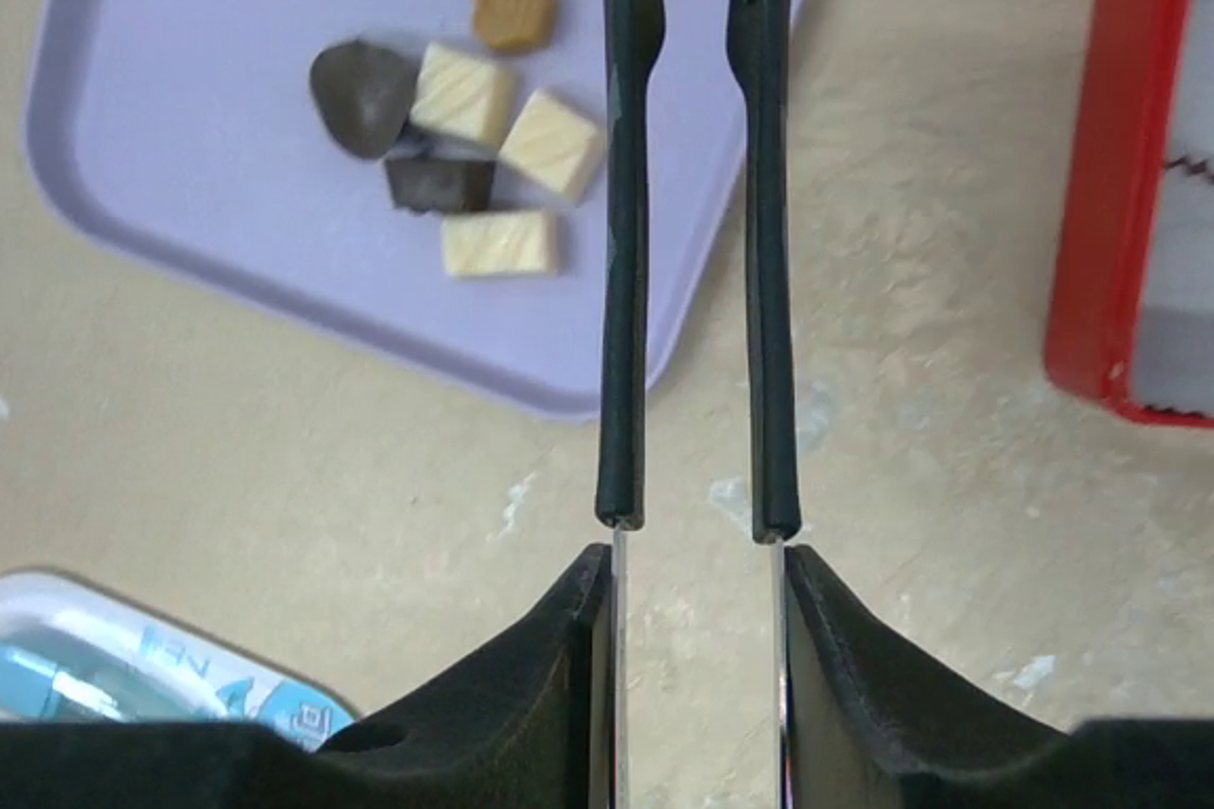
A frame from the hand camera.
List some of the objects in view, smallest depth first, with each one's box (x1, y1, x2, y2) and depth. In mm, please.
- black block: [384, 156, 495, 215]; 271 mm
- white block: [409, 44, 518, 150]; 272 mm
- white block: [500, 91, 605, 202]; 274 mm
- white block: [440, 211, 561, 278]; 280 mm

